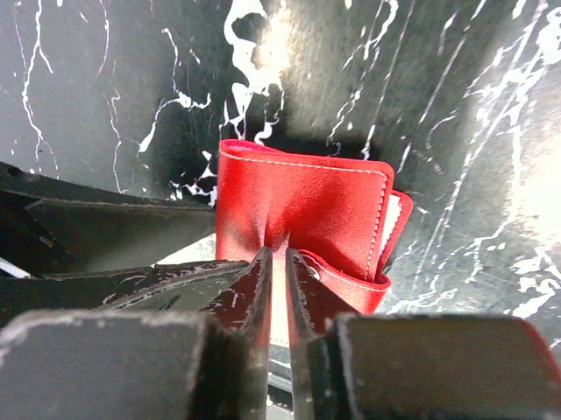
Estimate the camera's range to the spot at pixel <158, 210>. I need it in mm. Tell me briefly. Estimated at 147 millimetres.
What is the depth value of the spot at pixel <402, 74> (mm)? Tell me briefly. It's about 119 millimetres away.
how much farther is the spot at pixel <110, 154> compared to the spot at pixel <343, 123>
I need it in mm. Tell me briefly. It's 43 millimetres farther away.
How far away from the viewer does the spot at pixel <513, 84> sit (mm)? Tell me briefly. Roughly 110 millimetres from the viewpoint.
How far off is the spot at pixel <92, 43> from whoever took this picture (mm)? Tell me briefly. Depth: 149 millimetres.
